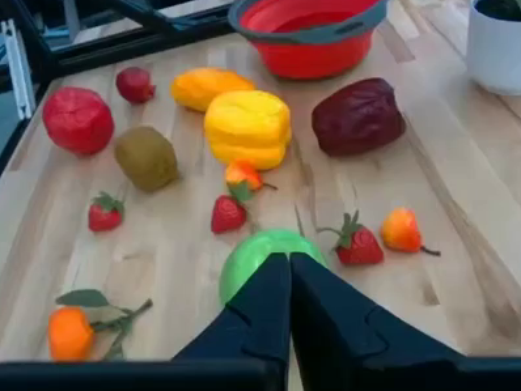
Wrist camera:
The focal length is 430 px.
I want to touch the small orange fruit at <70, 330>. How should I move, in my own frame, in cm? Digits only. Positive means right and up and forward. -> -14.5, -13.9, 16.0
For alignment with the yellow pepper at <248, 115>, would you move the gripper left or right? -> left
How far ahead of the fingertips is the green apple at <279, 239>, measured along the gripper's pointing direction, in cm? Digits only. -> 16.2
How far left/right must the TCP travel to sit in line with the maroon fruit at <358, 119>, in cm? Digits only. Use signs: + is right. -> 7.9
Moving forward 20 centimeters along where it's aimed, does the hand stay short of the yellow pepper at <248, 115>? Return a boolean. -> True
